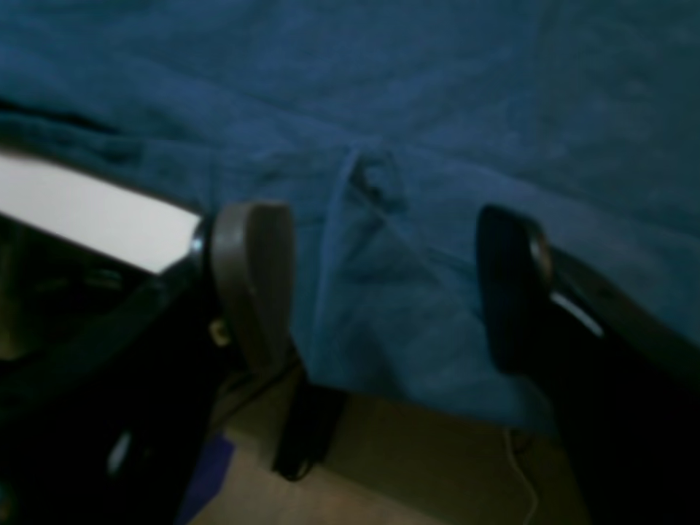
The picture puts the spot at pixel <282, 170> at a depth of 179 millimetres.
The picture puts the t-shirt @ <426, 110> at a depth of 168 millimetres.
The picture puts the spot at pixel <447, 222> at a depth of 164 millimetres.
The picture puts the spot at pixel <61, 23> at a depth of 207 millimetres.
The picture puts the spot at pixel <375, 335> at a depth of 169 millimetres.
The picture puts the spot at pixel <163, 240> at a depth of 199 millimetres.
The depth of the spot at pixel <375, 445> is 938 millimetres.
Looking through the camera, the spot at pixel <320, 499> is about 952 millimetres away.
